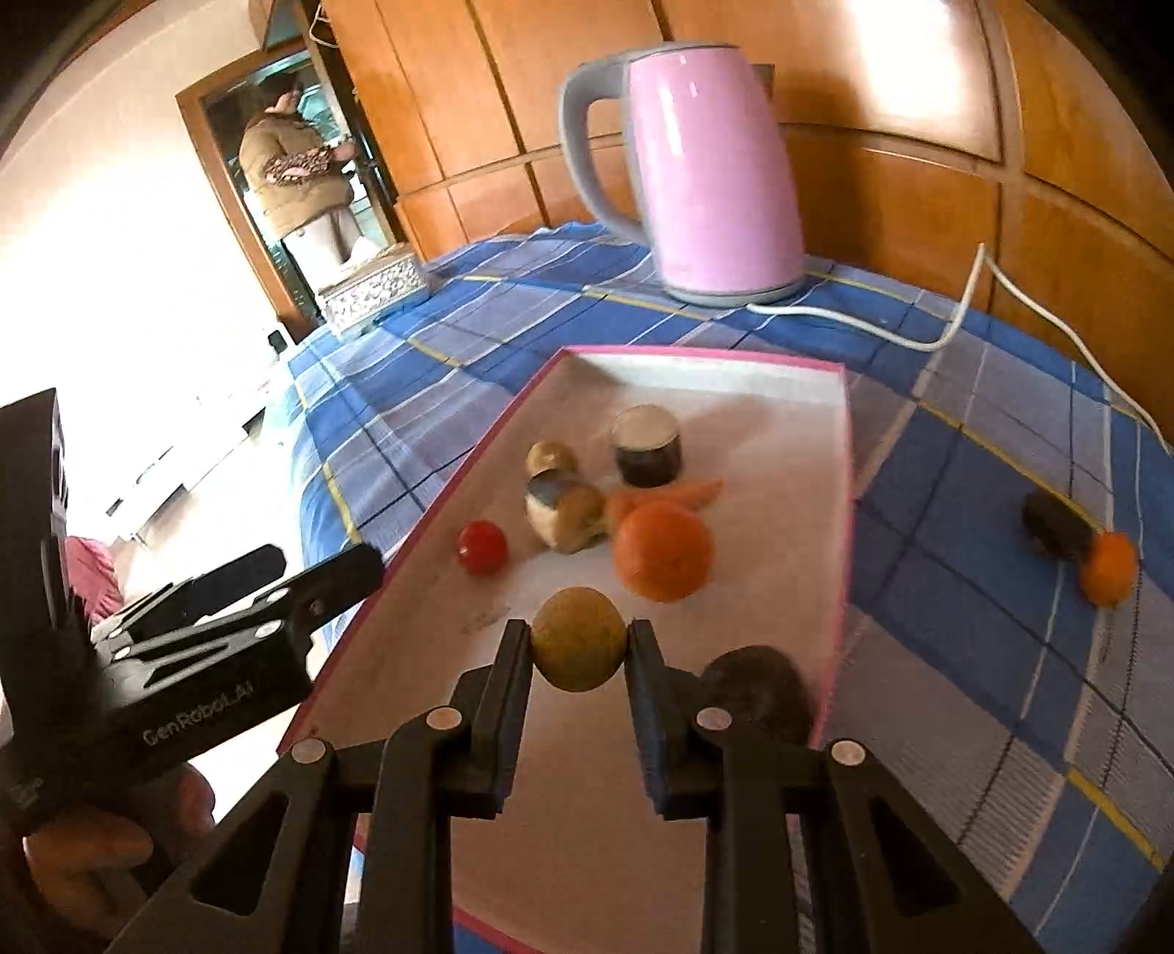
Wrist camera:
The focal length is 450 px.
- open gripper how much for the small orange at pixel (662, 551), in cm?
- 3.8 cm.
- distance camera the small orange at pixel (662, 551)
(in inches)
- 6.4 in.
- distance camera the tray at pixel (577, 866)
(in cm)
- 12.1 cm.
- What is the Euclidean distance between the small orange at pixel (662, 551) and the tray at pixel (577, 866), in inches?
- 4.7 in.
